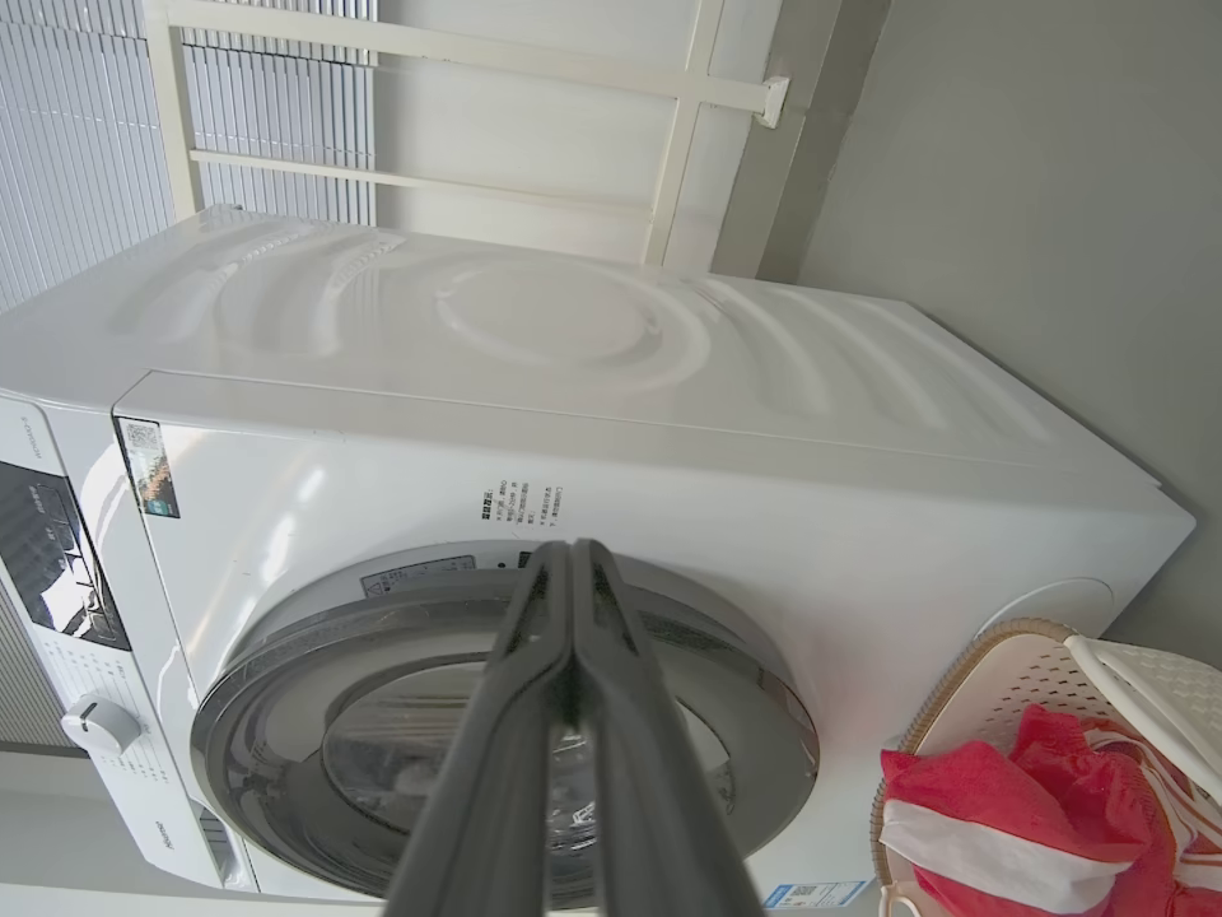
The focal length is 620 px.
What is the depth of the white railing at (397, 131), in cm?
96.2
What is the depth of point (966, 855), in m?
0.35
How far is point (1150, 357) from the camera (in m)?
0.44
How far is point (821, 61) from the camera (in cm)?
84.5
